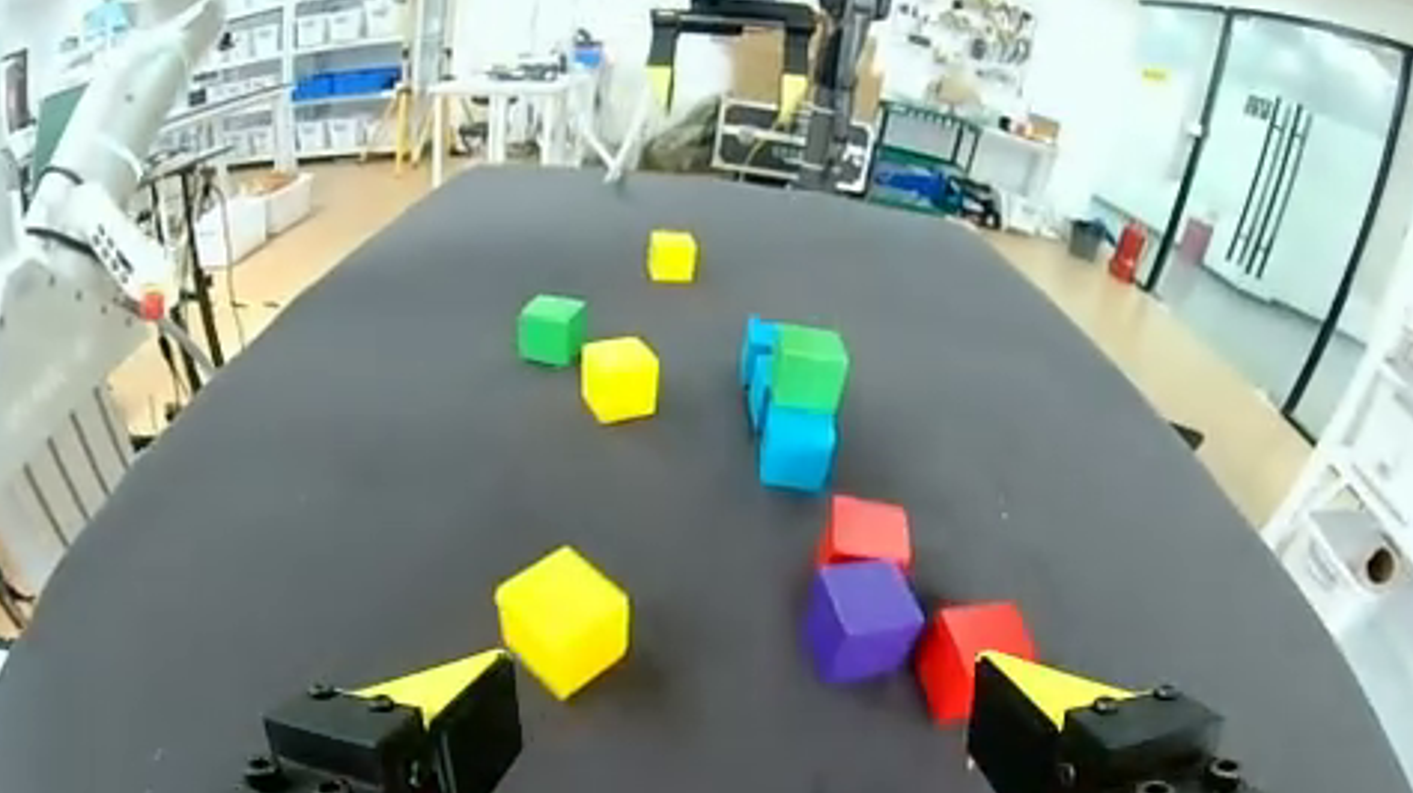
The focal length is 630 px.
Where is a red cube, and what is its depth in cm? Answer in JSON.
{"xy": [964, 633], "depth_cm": 19.8}
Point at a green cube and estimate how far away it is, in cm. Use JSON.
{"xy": [812, 356], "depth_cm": 27.8}
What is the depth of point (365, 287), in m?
0.392
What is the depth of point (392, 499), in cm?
23.8
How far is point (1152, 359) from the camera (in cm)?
287.7
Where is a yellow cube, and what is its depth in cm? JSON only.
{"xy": [558, 609], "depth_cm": 17.8}
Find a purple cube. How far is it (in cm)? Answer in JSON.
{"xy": [863, 618], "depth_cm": 19.8}
